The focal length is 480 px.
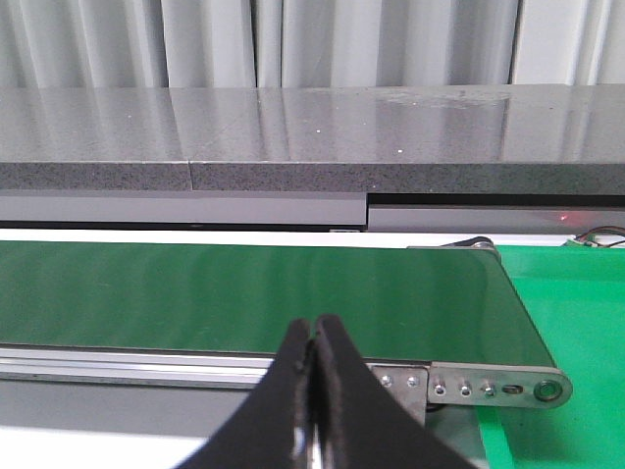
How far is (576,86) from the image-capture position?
3.470 ft

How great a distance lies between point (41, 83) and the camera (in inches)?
47.14

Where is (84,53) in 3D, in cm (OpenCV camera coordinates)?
(-55.7, -44.3, 118.1)

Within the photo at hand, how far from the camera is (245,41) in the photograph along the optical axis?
44.00 inches

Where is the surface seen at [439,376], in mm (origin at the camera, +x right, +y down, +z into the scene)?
(75, 84, 292)

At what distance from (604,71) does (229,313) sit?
1096mm

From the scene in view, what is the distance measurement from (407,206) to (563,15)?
2.386ft

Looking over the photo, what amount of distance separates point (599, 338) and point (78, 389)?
0.43 m

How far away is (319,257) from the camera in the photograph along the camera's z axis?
0.42 meters

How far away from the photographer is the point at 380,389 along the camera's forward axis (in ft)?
0.27

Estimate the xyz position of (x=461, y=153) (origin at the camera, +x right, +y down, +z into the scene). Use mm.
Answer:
(186, -101, 603)

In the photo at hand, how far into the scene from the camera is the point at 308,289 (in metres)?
0.37

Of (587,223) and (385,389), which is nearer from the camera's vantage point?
(385,389)

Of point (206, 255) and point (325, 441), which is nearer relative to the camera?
point (325, 441)

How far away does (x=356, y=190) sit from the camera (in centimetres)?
59.3

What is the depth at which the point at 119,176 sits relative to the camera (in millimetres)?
609

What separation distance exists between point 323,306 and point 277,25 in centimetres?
92.0

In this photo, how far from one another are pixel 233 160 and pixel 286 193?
0.259 ft

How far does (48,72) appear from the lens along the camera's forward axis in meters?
1.20

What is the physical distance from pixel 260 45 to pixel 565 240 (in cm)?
82.0

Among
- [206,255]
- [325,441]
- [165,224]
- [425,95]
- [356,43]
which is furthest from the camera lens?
[356,43]

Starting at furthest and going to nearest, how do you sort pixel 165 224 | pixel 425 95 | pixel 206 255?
pixel 425 95
pixel 165 224
pixel 206 255

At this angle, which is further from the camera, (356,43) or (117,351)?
(356,43)
